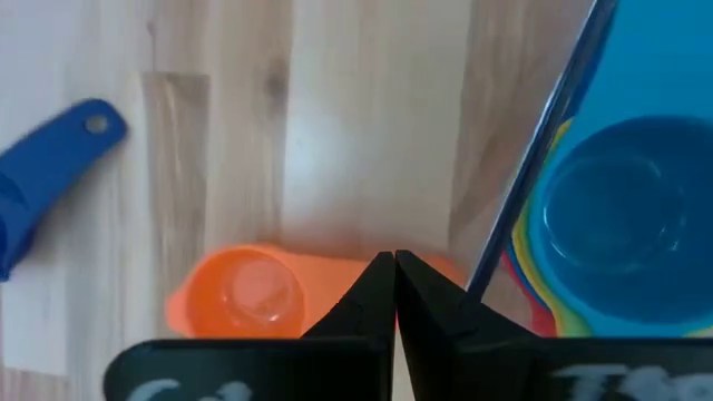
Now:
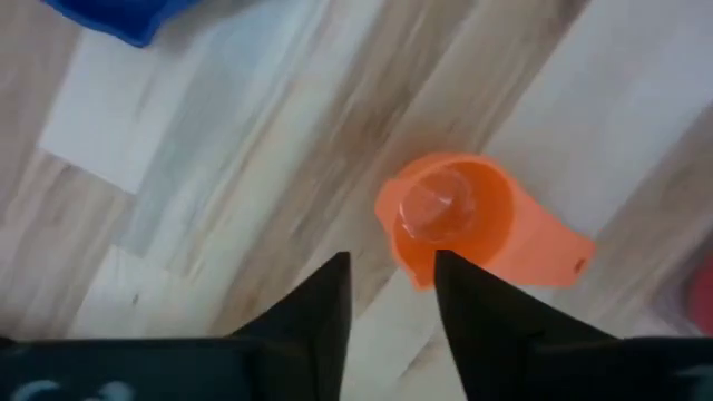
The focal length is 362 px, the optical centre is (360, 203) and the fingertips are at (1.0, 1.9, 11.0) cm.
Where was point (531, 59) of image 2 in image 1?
[273, 136]
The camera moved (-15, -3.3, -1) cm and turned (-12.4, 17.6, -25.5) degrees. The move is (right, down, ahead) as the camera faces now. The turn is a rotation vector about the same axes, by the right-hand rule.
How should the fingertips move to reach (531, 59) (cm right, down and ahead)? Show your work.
Same point in image 1: (273, 136)
Lens distortion: small
With the camera's turn undone = (273, 136) rotated by (12.4, -17.6, 25.5) degrees = (200, -28)
Disparity in x = 200 - 531 = -331 px
Pixels from centre = 200 - 360 = -160 px
Depth = (focal length * move right - pixels from centre * move ahead) / disparity = (362 * (-15) - (-160) * (-1)) / (-331) = (-5430 - 160) / (-331) = -5590 / (-331) = 16.9 cm
Right of the camera = (x - centre x) * depth / focal length = (531 - 360) * 16.9 / 362 = 8.0 cm
Down from the camera = (y - centre y) * depth / focal length = (59 - 203) * 16.9 / 362 = -6.7 cm
Offset = (right, down, depth) - fingertips = (8.0, -6.7, 16.9) - (1.0, 1.9, 11.0) = (7.0, -8.6, 5.9) cm
Would the fingertips close on that exact spot? no
